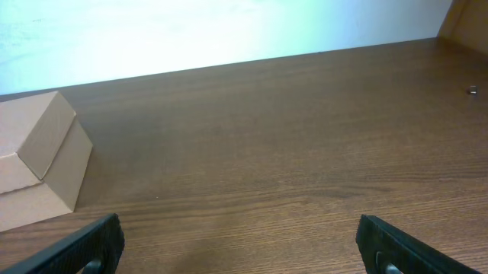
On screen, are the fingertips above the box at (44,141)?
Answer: no
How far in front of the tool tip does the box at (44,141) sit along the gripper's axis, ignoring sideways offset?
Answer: 7.0 in
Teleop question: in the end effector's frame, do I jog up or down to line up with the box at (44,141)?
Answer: down
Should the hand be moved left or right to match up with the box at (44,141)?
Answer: left
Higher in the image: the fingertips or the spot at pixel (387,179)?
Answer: the spot at pixel (387,179)
